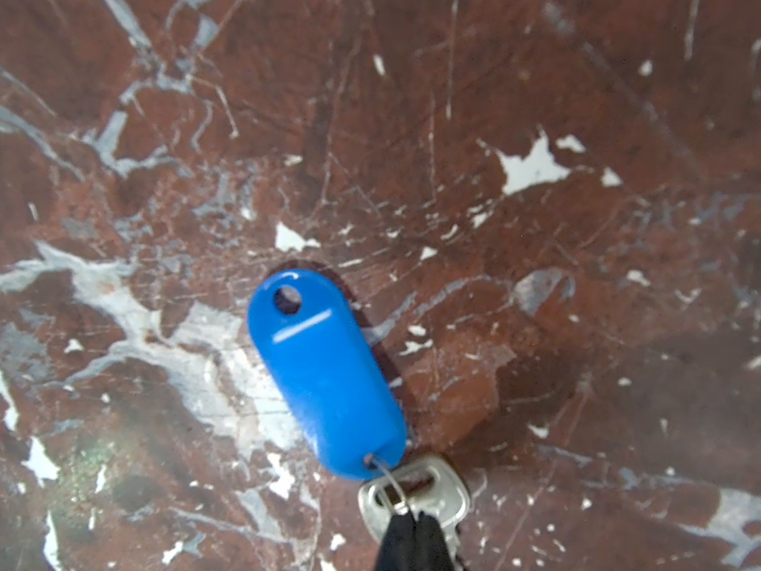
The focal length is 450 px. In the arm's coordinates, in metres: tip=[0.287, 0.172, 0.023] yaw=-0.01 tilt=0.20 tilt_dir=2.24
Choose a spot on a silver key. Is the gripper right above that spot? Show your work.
Silver key: at (434, 489)
Where the gripper would land: (409, 489)
Offset right in the image ~ 0.006 m
Offset up in the image ~ 0.000 m
Image right, in the arm's axes = (cos(yaw), sin(yaw)) = (cos(-0.01), sin(-0.01)) = (1.000, -0.010)
Image up, in the arm's axes = (-sin(yaw), cos(yaw)) = (0.010, 1.000)
Move = offset right * image right + offset up * image up = 0.006 * (1.000, -0.010) + 0.000 * (0.010, 1.000) = (0.006, 0.000) m
Goal = tip + move = (0.287, 0.172) + (0.006, 0.000) = (0.293, 0.172) m
Distance to move = sqrt(0.006**2 + 0.000**2) = 0.006 m
Lined up (within 0.02 m)? 0.006 < 0.02, so yes
